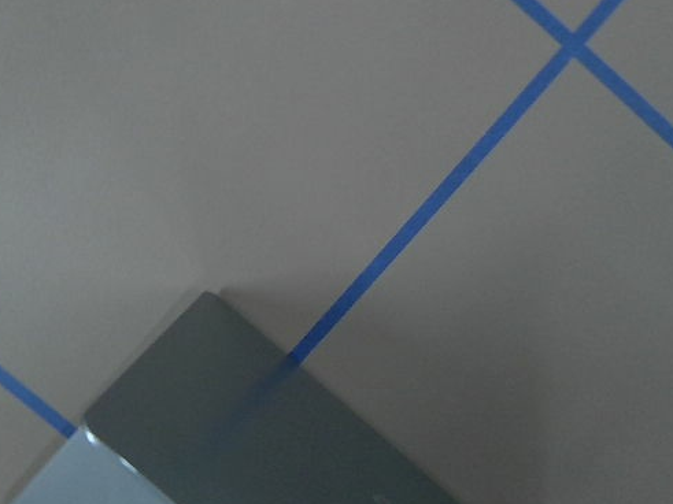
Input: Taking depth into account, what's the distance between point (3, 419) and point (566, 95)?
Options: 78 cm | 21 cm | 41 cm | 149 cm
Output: 41 cm
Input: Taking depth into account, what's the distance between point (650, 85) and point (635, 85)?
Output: 1 cm
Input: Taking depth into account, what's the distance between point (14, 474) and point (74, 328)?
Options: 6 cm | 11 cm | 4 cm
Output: 11 cm
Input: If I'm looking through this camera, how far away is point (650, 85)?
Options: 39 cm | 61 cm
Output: 39 cm
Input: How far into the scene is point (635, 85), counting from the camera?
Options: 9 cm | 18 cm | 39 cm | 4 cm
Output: 39 cm
